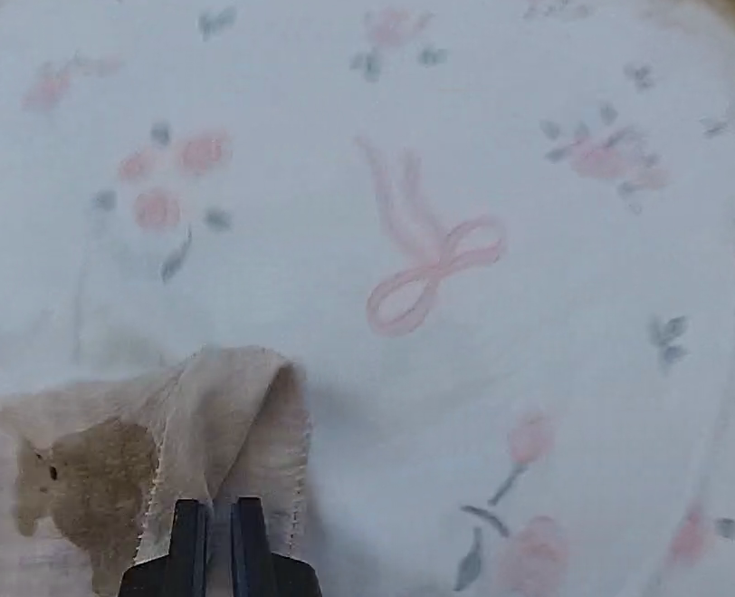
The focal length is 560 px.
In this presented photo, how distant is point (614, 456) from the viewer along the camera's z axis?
0.139 metres

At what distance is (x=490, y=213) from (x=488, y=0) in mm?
137

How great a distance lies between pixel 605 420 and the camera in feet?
0.470

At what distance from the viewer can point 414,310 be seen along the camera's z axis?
0.499 feet

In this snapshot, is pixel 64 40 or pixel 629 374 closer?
pixel 629 374

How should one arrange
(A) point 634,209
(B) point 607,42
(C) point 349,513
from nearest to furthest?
(C) point 349,513 → (A) point 634,209 → (B) point 607,42

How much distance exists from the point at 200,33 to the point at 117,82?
0.136 ft

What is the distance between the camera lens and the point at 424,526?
126 mm

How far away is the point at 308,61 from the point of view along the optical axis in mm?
200

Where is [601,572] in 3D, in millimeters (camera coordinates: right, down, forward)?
(66, 66, 124)

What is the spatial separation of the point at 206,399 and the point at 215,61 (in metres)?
0.141

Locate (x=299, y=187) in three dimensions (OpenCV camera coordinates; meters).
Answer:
(-0.020, -0.034, 0.169)

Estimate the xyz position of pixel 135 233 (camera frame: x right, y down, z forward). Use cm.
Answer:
(-6.8, -2.1, 15.7)

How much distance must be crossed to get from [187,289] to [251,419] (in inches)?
1.90

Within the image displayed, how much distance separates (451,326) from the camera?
0.151 m

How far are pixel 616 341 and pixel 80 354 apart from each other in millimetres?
154

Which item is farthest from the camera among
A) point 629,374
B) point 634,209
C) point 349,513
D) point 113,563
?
point 634,209

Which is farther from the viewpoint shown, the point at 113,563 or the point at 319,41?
the point at 319,41

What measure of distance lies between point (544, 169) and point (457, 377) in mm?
85

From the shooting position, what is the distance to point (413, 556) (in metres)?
0.122

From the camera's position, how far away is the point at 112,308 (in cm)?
14.4

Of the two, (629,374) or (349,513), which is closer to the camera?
(349,513)

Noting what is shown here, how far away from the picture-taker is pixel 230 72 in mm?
194
